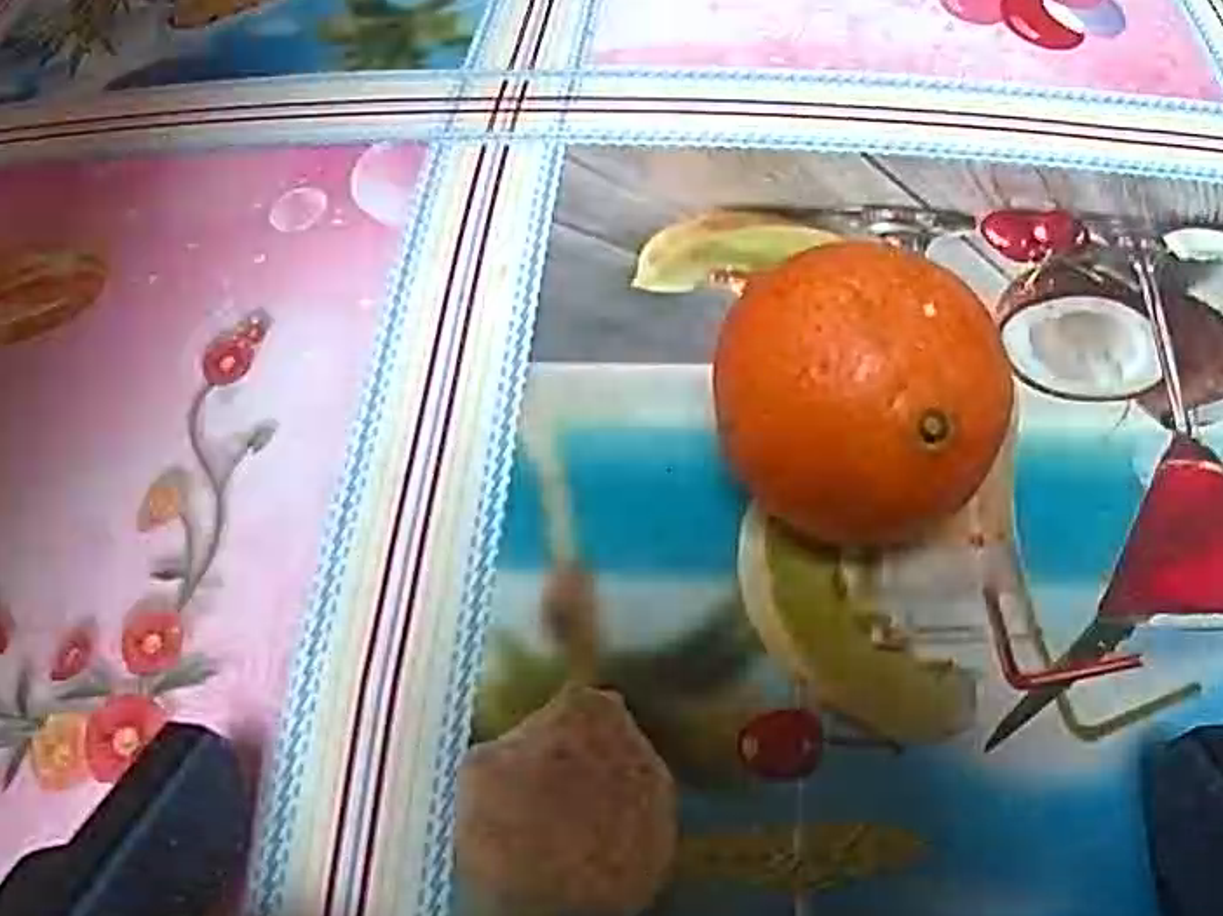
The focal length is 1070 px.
Would the large orange at (866, 394) turn out narrow enough for fingers spreading to 1.8 cm?
A) Yes
B) No
Answer:
B
In this wrist photo, which way must the large orange at (866, 394) be shifted sideways to sit at the horizontal centre?
A) left
B) right
Answer:
A
